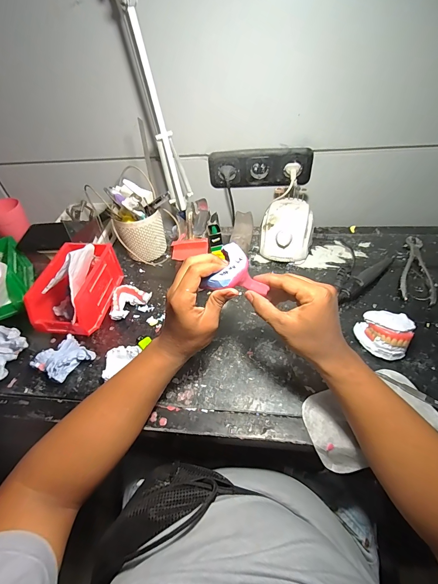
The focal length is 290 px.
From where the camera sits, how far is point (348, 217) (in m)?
0.701

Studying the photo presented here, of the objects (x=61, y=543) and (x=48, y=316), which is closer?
(x=61, y=543)

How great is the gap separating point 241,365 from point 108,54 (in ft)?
1.953

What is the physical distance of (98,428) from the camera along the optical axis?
0.360 metres

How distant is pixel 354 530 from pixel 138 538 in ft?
1.024

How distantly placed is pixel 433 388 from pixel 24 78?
3.124 feet

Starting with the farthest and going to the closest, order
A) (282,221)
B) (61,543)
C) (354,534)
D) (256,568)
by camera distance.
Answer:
(282,221) > (354,534) > (61,543) > (256,568)

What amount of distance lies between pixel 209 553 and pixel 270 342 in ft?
0.921

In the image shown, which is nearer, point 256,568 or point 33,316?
point 256,568

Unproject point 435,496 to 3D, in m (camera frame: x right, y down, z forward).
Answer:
(0.214, 0.202, 0.291)

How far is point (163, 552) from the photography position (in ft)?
1.071

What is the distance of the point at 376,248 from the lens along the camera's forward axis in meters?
0.631

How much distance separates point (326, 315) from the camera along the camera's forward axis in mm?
339

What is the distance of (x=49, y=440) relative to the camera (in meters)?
0.359

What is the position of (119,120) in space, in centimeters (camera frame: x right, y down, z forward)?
(-20.2, -34.7, 59.6)

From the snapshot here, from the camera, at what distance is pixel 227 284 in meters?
0.378

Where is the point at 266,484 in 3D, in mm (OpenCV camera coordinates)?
(66, 264, 404)

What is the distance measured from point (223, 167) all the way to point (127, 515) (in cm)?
62.5

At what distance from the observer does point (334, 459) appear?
392 mm

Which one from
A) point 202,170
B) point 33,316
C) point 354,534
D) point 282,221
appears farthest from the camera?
point 202,170

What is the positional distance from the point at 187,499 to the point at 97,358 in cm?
25.3

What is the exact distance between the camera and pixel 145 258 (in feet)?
2.088
